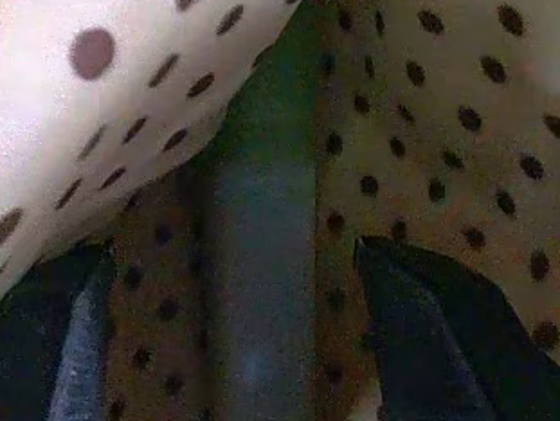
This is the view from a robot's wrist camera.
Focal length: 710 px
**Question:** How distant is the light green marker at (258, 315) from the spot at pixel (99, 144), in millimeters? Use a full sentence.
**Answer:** The vector from the spot at pixel (99, 144) to the light green marker at (258, 315) has a length of 58 millimeters.

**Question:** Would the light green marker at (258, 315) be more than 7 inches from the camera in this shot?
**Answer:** No

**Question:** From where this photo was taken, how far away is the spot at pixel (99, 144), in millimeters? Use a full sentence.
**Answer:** In this image, the depth of the spot at pixel (99, 144) is roughly 71 millimeters.

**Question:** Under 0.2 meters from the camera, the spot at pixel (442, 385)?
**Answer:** Yes

